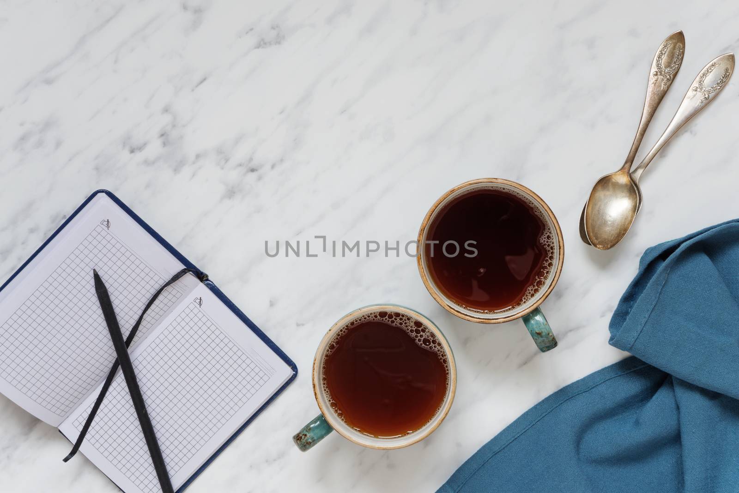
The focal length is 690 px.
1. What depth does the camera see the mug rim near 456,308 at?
It's roughly 39.3 cm from the lens.
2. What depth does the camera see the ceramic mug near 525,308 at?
It's roughly 39.0 cm from the lens.
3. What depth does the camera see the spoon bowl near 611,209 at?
It's roughly 42.3 cm from the lens.
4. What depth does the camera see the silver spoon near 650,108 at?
It's roughly 42.2 cm from the lens.
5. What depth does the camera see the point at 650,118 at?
It's roughly 42.3 cm from the lens.
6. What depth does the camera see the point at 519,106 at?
It's roughly 42.9 cm from the lens.
